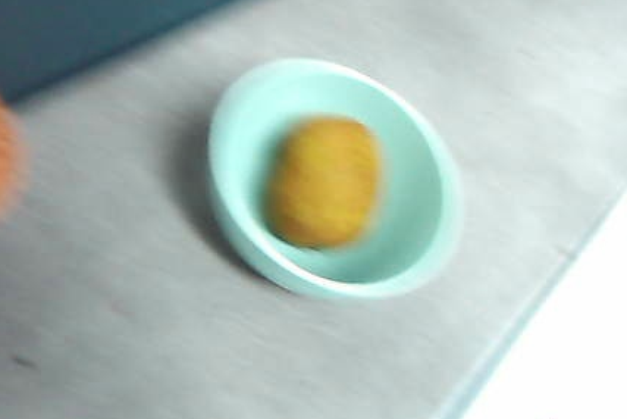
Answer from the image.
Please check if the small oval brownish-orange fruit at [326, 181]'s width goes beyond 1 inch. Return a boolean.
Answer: True
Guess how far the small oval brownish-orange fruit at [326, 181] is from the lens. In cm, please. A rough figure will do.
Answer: The small oval brownish-orange fruit at [326, 181] sits about 32 centimetres away.
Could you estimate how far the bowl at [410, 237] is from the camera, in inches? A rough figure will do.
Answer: The depth is 13 inches.
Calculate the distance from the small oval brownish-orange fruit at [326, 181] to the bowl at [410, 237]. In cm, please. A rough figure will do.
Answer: Around 5 centimetres.
